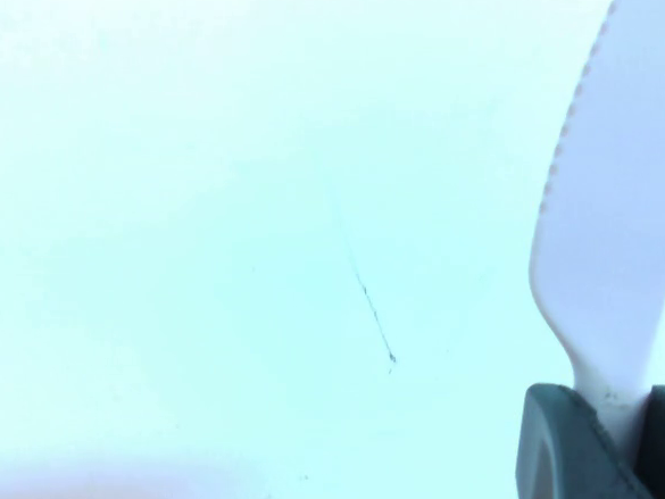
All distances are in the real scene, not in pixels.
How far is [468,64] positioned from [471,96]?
1.2 centimetres

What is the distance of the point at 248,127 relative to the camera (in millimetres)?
233

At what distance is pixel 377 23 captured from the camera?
238mm

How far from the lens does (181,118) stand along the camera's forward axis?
0.228 meters

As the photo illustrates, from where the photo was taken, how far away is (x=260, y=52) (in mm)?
227

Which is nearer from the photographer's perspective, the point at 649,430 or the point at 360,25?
the point at 649,430

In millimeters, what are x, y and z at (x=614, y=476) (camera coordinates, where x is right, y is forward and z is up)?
(34, 82, -27)

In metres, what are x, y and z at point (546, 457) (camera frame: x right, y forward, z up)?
(0.028, 0.090, -0.027)

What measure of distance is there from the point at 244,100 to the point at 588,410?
0.163 metres

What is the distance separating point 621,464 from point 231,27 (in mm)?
183

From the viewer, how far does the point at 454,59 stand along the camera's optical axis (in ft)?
0.832

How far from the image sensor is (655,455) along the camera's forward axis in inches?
4.09

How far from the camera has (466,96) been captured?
0.853 ft

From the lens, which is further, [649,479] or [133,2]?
[133,2]

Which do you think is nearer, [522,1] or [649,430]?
[649,430]

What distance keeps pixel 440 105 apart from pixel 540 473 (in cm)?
18.4

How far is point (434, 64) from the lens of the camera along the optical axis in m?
0.251
